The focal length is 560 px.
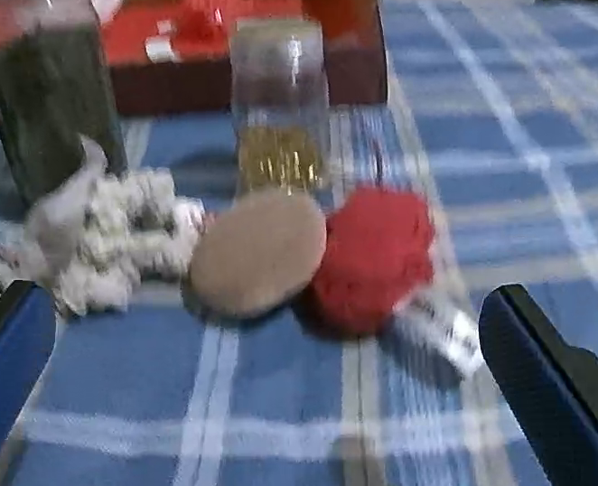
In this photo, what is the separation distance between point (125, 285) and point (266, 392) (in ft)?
0.232

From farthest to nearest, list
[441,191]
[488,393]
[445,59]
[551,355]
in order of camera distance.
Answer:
[445,59]
[441,191]
[488,393]
[551,355]

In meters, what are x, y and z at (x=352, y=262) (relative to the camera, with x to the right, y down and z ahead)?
(0.018, 0.007, 0.187)

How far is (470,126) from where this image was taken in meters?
0.307

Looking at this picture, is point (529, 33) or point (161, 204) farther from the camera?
point (529, 33)

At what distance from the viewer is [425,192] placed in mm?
257

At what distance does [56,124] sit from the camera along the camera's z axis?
214mm

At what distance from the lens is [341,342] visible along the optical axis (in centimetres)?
19.1

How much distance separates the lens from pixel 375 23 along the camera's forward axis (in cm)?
29.3

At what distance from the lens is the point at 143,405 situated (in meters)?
0.172

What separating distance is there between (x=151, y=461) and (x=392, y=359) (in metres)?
0.084

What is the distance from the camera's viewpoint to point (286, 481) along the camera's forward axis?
0.150 metres

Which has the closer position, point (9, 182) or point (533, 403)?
point (533, 403)

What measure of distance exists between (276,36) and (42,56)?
0.097 m

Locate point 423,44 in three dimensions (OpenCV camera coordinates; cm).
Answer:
(10.1, -15.5, 41.6)

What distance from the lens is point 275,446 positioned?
0.521 ft

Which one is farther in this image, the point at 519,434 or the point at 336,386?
the point at 336,386

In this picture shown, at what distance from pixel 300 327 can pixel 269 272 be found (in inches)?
0.94

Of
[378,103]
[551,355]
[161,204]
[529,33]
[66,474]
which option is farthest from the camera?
[529,33]

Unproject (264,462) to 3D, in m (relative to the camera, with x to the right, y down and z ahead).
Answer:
(-0.009, 0.065, 0.155)

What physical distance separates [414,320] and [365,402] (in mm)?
30

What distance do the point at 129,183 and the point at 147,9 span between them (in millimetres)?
367

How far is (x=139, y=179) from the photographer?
233mm
